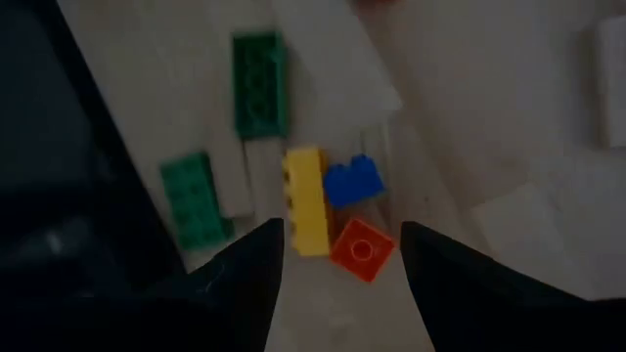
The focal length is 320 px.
With y measured upward from the image's bottom edge, is the y of the red brick at (362, 247) less than the y of the blue brick at (352, 181)?
Answer: yes
If you swept your eyes down from the top edge of the picture, which of the blue brick at (352, 181) or the red brick at (362, 247) would you come to first?
Answer: the blue brick
